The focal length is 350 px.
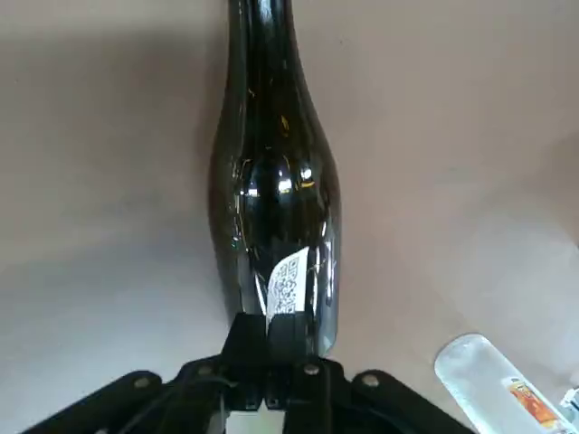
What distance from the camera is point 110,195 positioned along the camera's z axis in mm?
227

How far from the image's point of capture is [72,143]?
204mm

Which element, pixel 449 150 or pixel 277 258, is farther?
pixel 449 150

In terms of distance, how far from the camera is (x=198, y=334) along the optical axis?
0.314 m

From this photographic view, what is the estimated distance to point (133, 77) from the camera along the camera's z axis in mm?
197

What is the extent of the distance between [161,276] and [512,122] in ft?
1.082

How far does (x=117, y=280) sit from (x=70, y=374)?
10.4 centimetres

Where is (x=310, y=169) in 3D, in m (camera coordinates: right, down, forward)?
(0.010, -0.028, 0.192)

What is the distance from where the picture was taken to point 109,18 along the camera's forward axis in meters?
0.181

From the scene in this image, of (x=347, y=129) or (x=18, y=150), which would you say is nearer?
(x=18, y=150)

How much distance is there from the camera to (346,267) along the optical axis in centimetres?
33.4

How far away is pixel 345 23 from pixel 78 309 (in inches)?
10.87

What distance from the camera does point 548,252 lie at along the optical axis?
447mm

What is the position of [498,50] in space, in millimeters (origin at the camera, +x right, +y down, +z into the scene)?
(160, -133, 269)

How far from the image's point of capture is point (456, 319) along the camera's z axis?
0.453m

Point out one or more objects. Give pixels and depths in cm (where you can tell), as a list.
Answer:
- bottle (271, 181): 18.7 cm
- label (286, 285)

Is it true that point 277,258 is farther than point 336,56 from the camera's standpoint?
No

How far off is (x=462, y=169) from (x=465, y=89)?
74mm
